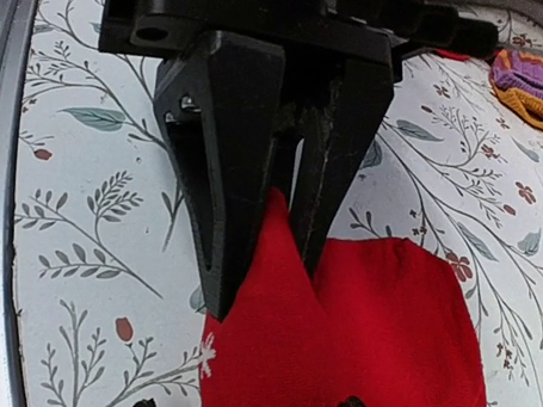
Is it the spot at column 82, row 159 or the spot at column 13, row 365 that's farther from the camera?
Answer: the spot at column 82, row 159
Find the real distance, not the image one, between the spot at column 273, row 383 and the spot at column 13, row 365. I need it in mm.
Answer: approximately 86 mm
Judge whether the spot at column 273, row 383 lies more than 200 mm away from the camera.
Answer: no
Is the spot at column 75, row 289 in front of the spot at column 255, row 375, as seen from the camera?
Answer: no
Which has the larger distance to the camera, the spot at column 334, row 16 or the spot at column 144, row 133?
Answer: the spot at column 144, row 133
